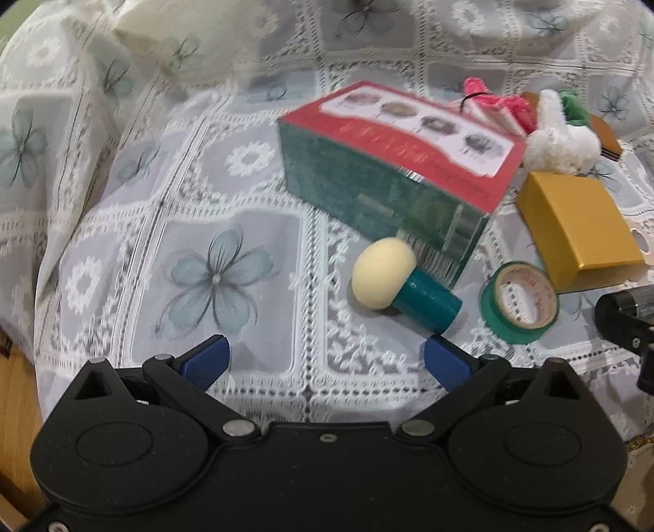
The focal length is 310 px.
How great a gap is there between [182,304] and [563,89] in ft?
1.633

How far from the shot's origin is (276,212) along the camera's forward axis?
0.210 meters

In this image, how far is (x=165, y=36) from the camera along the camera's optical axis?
25.2 cm

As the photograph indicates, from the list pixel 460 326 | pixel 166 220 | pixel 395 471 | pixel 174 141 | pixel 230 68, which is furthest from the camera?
pixel 230 68

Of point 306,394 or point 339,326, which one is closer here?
point 306,394

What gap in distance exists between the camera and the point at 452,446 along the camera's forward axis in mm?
50

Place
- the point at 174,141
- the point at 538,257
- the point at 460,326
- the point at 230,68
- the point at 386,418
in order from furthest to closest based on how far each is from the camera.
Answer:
the point at 230,68 > the point at 174,141 > the point at 538,257 > the point at 460,326 > the point at 386,418

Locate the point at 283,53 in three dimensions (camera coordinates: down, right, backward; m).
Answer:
(-0.261, -0.057, -0.306)

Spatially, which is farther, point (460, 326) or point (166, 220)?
point (166, 220)

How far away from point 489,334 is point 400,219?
81mm

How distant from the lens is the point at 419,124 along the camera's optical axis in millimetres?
166

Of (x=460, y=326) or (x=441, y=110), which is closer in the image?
(x=460, y=326)

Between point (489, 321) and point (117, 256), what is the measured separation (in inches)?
9.91

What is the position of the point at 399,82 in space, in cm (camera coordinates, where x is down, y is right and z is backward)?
(-23.1, 8.7, -32.7)

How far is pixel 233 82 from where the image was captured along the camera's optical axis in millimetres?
342

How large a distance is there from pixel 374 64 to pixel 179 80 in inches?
10.24

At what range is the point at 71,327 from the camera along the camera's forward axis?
16.2 centimetres

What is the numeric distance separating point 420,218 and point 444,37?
274 mm

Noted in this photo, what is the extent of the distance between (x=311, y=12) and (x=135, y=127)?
0.837 feet

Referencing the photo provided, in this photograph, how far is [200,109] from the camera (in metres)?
0.317

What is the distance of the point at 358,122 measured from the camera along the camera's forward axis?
167mm

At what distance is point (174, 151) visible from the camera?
0.254 metres

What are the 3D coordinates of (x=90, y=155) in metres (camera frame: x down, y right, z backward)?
(-0.107, -0.229, -0.212)
